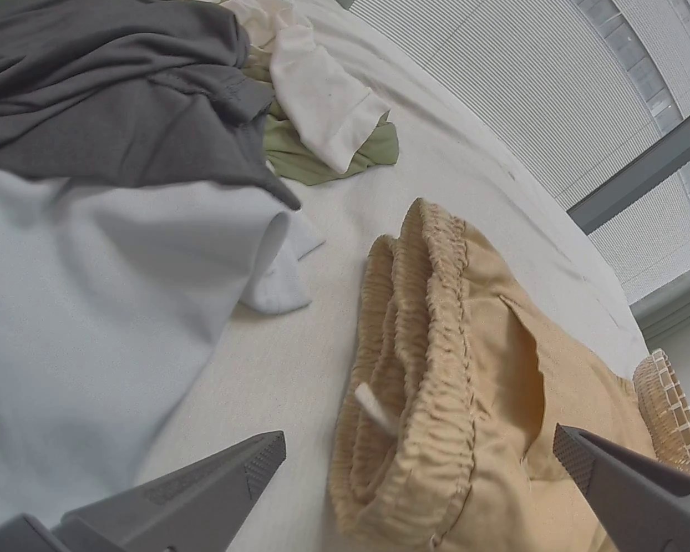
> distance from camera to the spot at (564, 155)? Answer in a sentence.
In camera coordinates, the spot at (564, 155) has a depth of 37.4 in.
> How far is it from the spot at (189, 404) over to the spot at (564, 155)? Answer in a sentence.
The distance separating the spot at (189, 404) and the spot at (564, 155) is roughly 55.8 in.
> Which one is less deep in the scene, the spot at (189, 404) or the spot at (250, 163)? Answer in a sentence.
Weighing the spot at (189, 404) against the spot at (250, 163) for camera distance, the nearer is the spot at (189, 404).
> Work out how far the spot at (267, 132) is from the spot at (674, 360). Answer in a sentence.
Measured point to point, the spot at (267, 132) and the spot at (674, 360) are 86.5 in apart.
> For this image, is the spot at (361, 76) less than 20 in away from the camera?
Yes.
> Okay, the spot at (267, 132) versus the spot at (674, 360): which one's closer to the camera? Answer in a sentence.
Checking the spot at (267, 132) against the spot at (674, 360), the one with less depth is the spot at (267, 132).
